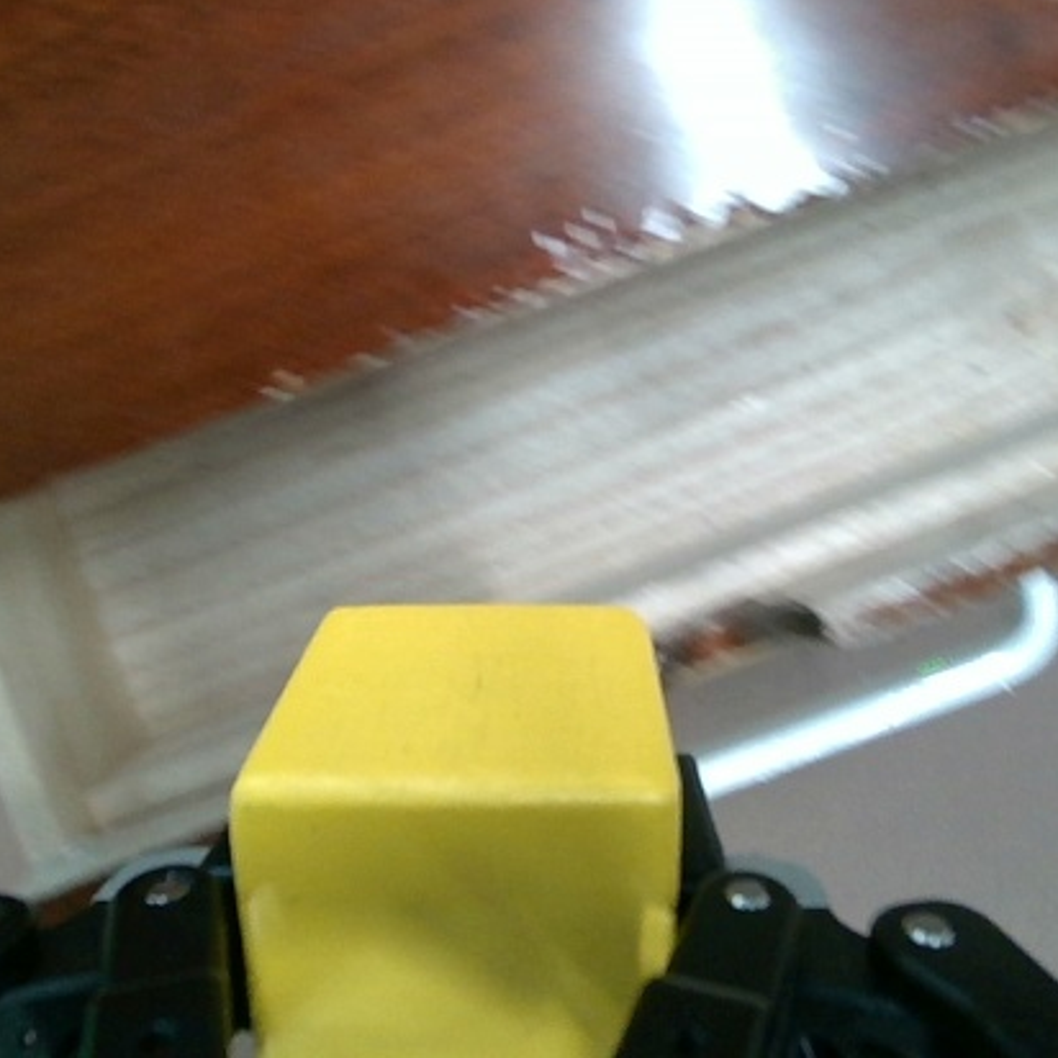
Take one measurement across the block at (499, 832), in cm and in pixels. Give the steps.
True size ≈ 5.1 cm
Endpoints: (232, 832), (679, 832)
Size in pixels = 679 - 232 = 447 px
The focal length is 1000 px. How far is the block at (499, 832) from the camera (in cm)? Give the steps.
Depth = focal length × true size / size in pixels = 1000 × 5.1 / 447 = 11.4 cm
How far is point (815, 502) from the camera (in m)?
0.262
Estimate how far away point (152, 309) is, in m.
0.181
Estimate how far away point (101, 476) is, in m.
0.269
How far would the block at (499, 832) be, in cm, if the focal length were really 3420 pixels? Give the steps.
Depth = focal length × true size / size in pixels = 3420 × 5.1 / 447 = 39.0 cm
